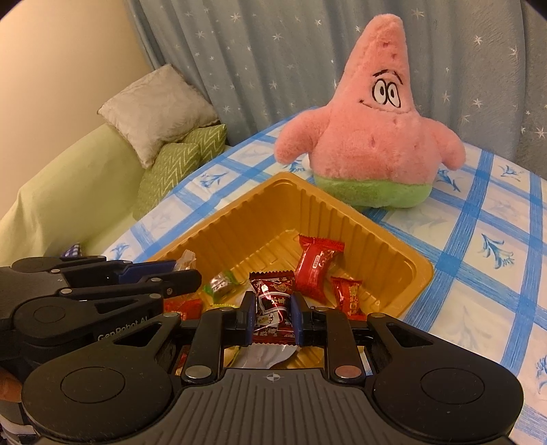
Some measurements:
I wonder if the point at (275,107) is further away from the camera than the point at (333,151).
yes
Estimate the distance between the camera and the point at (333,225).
about 10.2 inches
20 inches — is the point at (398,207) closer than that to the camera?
yes
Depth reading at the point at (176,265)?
about 7.9 inches
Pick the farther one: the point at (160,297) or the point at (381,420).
the point at (160,297)
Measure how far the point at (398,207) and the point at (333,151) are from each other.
about 4.3 inches
